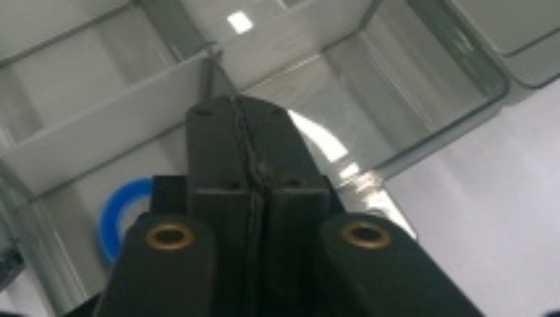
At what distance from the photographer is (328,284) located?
72 millimetres

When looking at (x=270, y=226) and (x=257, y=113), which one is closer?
(x=270, y=226)

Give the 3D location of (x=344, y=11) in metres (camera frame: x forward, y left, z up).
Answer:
(0.181, -0.019, 0.046)

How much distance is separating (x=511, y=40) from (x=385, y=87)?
0.172ft

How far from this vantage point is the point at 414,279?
68mm

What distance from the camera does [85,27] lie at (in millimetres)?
189

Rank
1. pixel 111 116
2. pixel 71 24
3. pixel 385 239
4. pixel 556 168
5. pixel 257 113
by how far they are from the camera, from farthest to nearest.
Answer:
pixel 556 168 > pixel 71 24 > pixel 111 116 > pixel 257 113 > pixel 385 239

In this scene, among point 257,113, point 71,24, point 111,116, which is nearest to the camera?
point 257,113

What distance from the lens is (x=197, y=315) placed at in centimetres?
5.9

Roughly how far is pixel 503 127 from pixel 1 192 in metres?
0.162

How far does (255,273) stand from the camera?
0.267 feet

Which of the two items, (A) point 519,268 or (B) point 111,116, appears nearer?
(B) point 111,116

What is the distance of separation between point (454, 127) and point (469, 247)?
2.12 inches

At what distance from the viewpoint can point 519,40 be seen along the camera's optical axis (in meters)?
0.217

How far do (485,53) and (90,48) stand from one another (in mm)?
123

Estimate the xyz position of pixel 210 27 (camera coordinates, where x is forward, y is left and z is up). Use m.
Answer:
(0.198, 0.025, 0.046)

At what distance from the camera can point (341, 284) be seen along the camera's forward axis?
6.8cm

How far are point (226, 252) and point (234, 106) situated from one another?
0.037 meters

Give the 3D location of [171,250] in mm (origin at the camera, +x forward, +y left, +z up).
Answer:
(69, 13, -11)

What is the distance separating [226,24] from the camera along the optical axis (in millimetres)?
199

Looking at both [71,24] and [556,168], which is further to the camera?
[556,168]

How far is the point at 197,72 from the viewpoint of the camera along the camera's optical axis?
15.5 centimetres
